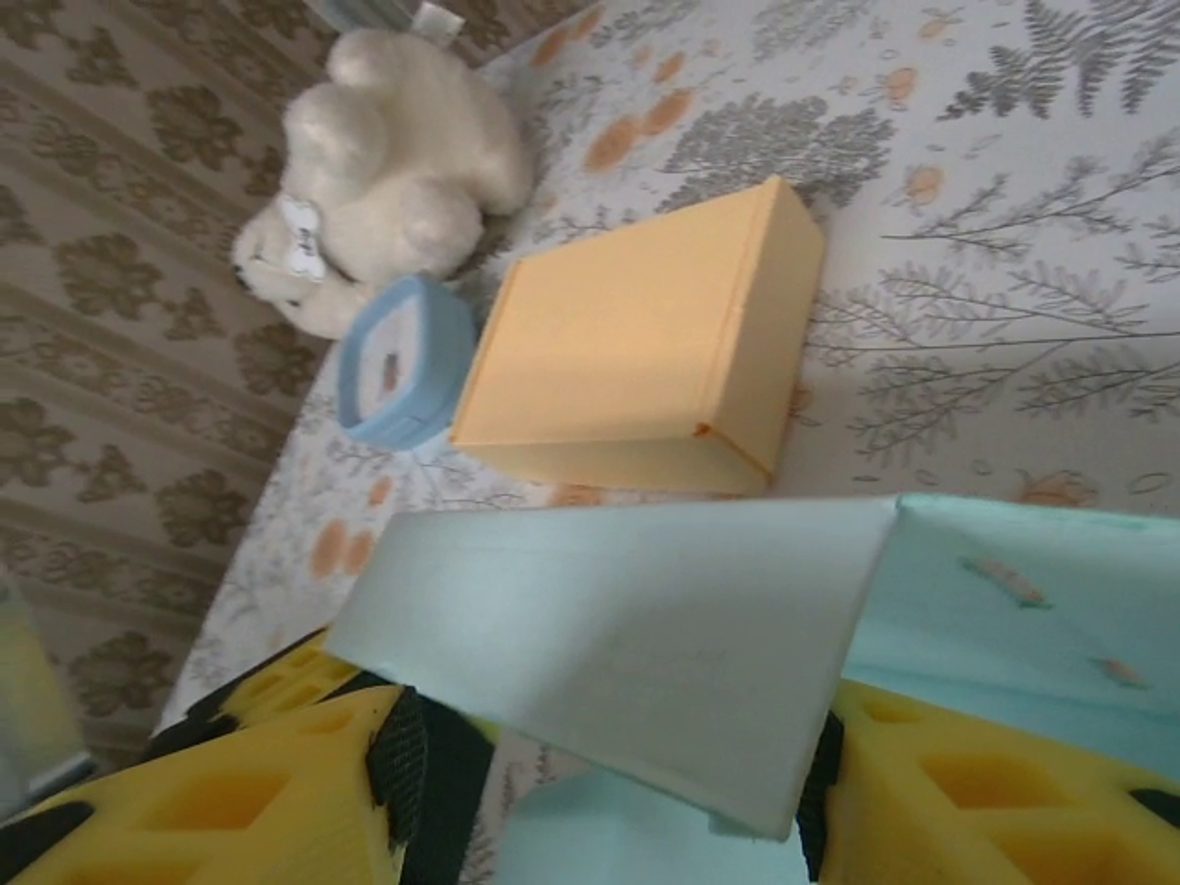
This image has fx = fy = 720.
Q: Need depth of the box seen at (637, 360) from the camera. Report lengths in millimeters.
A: 265mm
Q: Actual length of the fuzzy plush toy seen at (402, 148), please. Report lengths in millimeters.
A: 217mm
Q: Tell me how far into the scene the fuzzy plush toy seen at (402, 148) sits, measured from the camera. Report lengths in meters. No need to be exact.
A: 0.41m
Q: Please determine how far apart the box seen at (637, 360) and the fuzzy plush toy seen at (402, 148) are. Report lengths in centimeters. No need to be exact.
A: 24cm
